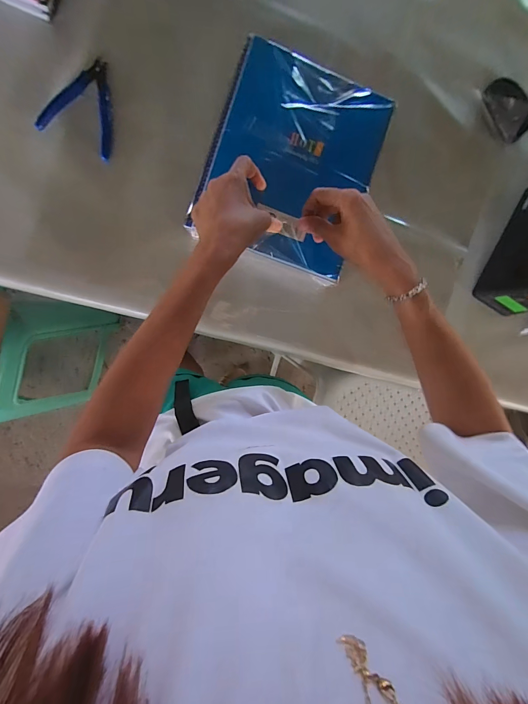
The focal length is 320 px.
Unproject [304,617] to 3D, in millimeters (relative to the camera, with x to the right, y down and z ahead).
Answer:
(20, 133, 163)

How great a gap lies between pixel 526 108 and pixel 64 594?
0.73 metres

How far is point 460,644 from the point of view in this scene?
0.515 feet

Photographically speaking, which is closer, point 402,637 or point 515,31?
point 402,637

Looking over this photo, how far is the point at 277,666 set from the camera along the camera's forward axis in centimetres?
14.3

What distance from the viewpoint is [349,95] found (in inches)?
16.19

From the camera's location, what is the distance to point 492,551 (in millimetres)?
200

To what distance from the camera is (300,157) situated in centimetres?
41.6

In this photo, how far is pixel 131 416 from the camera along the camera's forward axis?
303 millimetres

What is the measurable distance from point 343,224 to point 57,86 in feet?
1.31

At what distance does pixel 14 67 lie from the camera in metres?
0.41

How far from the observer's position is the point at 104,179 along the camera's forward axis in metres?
0.43

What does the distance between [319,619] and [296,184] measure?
16.93 inches

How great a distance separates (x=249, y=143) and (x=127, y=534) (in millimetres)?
428

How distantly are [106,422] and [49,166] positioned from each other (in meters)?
0.35

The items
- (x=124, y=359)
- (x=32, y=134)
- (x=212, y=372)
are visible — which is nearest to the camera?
(x=124, y=359)

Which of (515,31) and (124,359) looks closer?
(124,359)

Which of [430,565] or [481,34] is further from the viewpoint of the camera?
[481,34]

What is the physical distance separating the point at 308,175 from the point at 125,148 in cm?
24.2

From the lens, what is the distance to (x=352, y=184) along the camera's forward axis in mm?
423

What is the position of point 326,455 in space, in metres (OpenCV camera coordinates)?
(0.053, 0.088, 0.274)

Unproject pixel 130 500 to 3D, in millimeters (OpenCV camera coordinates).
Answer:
(-94, 105, 228)

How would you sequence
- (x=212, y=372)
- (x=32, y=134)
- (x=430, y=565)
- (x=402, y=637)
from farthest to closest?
(x=212, y=372)
(x=32, y=134)
(x=430, y=565)
(x=402, y=637)
